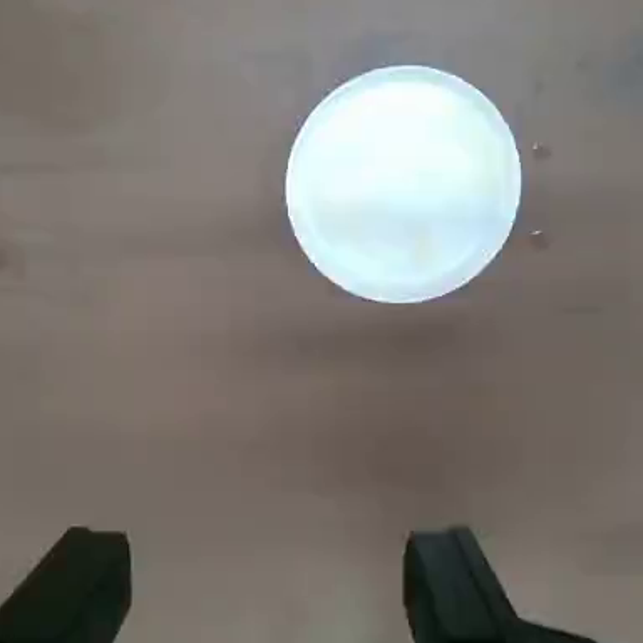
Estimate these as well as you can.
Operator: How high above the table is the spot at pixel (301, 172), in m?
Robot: 0.016 m
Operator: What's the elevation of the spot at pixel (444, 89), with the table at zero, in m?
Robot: 0.016 m
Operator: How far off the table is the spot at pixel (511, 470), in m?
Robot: 0.000 m
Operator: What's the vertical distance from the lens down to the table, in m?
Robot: 0.544 m
